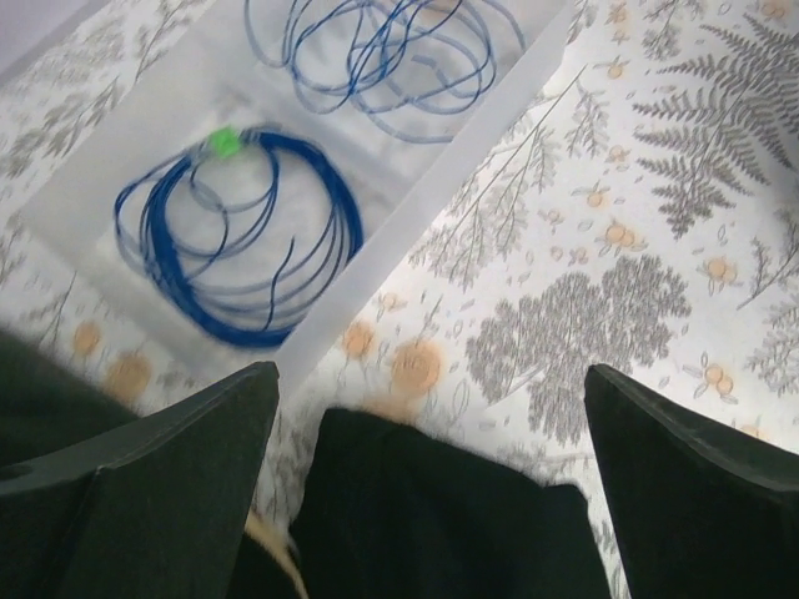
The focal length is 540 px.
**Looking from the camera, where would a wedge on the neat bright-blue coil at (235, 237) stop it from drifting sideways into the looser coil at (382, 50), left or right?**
right

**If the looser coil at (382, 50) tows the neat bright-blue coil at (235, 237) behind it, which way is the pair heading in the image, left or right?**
right

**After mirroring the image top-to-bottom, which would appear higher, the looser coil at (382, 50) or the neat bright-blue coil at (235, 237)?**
the neat bright-blue coil

